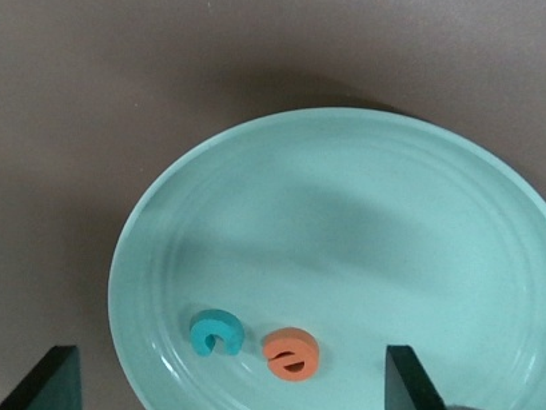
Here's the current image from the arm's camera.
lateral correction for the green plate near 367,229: right
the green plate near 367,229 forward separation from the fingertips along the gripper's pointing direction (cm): 6.2
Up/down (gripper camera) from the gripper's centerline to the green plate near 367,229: up
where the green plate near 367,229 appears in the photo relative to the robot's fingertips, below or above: above
